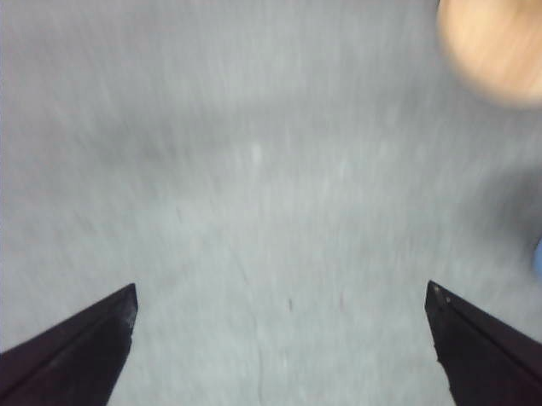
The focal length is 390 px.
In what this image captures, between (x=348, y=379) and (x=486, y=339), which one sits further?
(x=348, y=379)

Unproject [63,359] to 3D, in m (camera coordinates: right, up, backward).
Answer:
(-0.044, -0.033, -0.084)

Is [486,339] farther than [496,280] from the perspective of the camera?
No

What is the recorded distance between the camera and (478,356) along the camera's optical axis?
90 mm

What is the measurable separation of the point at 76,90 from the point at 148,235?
0.140 meters

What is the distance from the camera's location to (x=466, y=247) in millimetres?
340

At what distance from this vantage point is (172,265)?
1.096ft

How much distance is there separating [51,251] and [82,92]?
0.452 feet

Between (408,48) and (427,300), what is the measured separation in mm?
304

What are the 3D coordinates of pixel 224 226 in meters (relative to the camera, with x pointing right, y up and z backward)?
(-0.041, -0.020, -0.338)

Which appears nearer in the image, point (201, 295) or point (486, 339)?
point (486, 339)

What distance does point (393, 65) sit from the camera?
35.0 cm

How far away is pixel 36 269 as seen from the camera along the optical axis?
0.331 metres

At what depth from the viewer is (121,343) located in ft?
0.349

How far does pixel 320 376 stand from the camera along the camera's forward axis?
0.330 meters

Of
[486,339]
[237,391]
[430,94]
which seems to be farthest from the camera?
[430,94]

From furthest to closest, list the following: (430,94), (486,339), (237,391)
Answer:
(430,94), (237,391), (486,339)

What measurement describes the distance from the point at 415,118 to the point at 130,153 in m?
0.254

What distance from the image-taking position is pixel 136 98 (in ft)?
1.122

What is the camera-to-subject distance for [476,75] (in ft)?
1.115

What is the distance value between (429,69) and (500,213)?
0.475ft

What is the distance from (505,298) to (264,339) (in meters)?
0.215

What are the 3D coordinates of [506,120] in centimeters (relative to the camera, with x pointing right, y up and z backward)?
(21.5, 7.5, -34.9)
